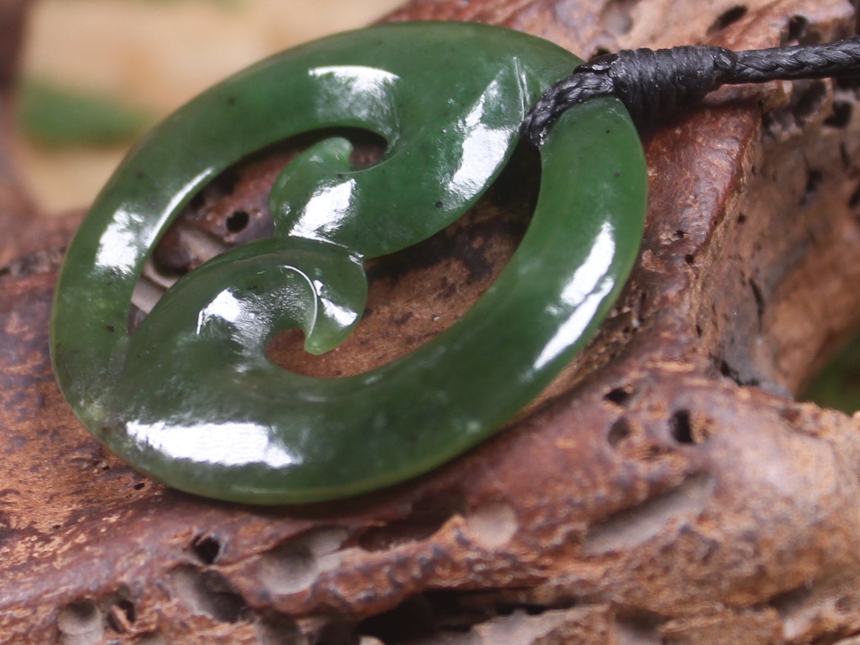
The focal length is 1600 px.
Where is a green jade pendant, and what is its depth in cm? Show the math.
Pixel: (318, 266)
Endpoints: (78, 414), (622, 110)
Size in pixels = √((622 − 78)² + (414 − 110)²) = 623 px
True size ≈ 4.1 cm
Depth = focal length × true size ÷ size in pixels = 1600 × 4.1 ÷ 623 = 10.5 cm
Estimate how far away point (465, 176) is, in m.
0.107
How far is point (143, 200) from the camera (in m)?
0.110
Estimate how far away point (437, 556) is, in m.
0.102
